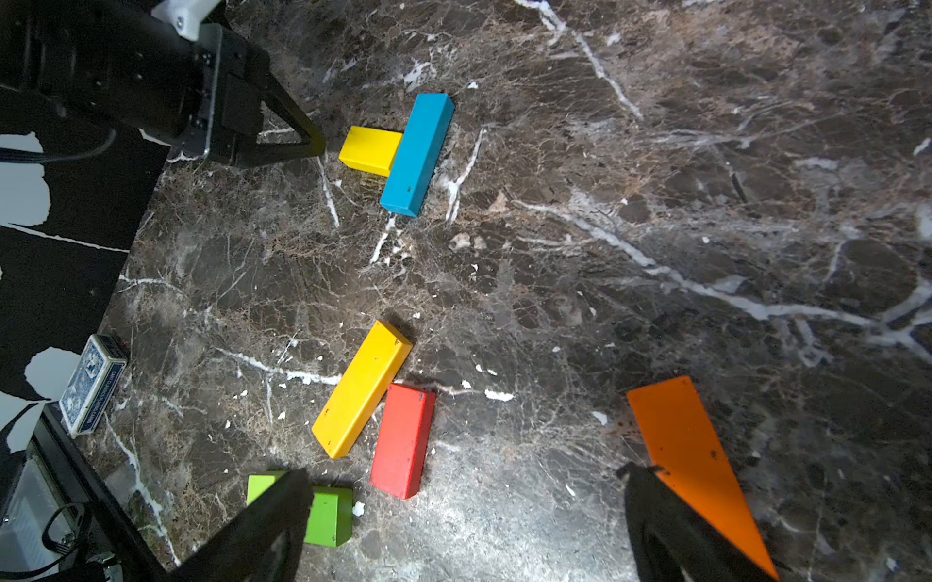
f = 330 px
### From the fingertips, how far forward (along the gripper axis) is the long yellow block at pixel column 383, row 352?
12.3 centimetres

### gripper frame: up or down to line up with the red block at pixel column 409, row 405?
Down

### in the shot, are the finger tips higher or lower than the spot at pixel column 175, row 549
Higher

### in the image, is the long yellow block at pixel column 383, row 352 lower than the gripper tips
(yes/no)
No

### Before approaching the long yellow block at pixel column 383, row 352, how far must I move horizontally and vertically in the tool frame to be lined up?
Left by 5.5 centimetres, down by 4.3 centimetres

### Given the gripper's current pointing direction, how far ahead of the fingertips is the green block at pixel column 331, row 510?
7.3 centimetres

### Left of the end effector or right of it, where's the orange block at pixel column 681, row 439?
Right

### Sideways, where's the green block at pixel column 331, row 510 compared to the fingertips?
Left by 8.8 centimetres

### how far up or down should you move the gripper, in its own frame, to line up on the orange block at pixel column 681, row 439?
Down by 3.3 centimetres

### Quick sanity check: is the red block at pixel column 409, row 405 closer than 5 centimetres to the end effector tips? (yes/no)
No

